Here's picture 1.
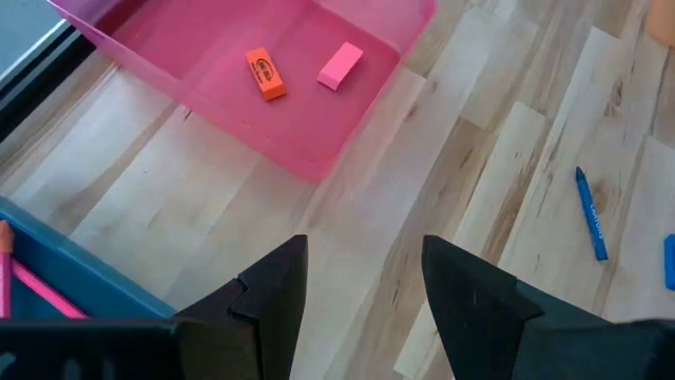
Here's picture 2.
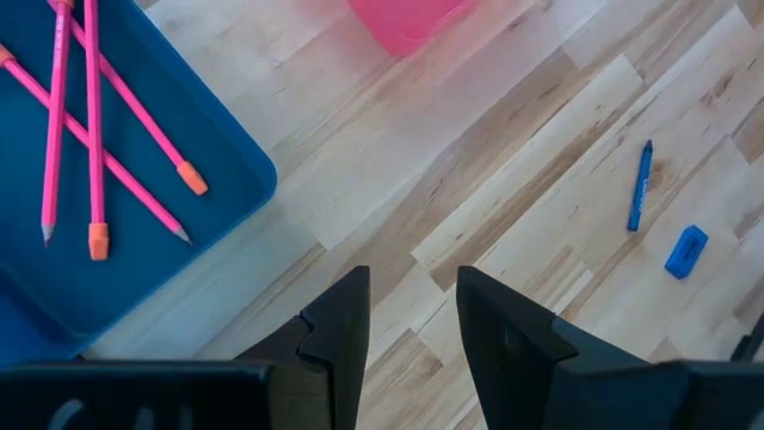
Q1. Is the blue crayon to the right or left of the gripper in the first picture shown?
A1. right

